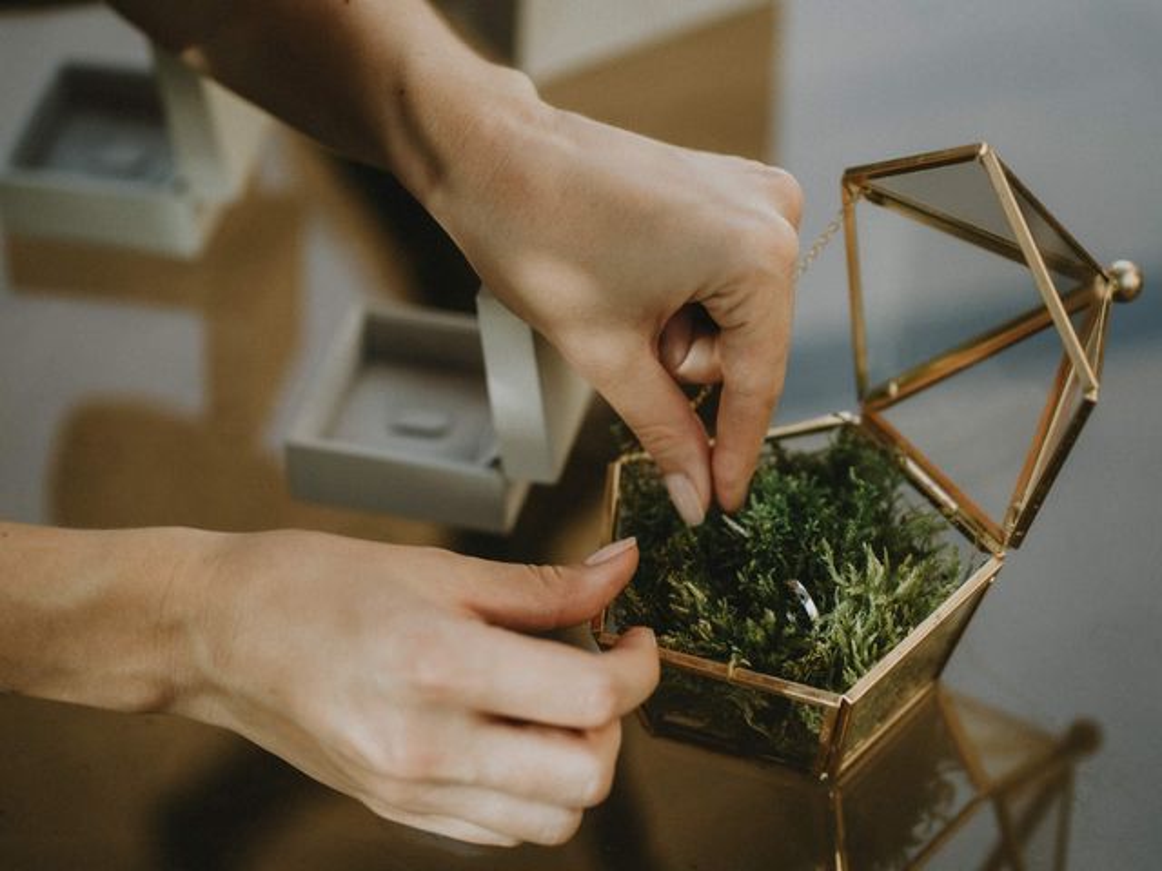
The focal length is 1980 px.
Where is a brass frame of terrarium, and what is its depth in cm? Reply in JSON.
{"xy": [919, 470], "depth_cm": 44.0}
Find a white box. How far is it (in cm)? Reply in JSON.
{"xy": [434, 418], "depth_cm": 49.5}
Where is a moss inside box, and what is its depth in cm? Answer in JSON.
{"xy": [759, 568], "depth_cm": 41.7}
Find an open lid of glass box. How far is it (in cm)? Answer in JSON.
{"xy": [974, 329], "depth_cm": 46.3}
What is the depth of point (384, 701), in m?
0.370
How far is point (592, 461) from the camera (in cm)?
49.1
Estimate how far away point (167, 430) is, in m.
0.505
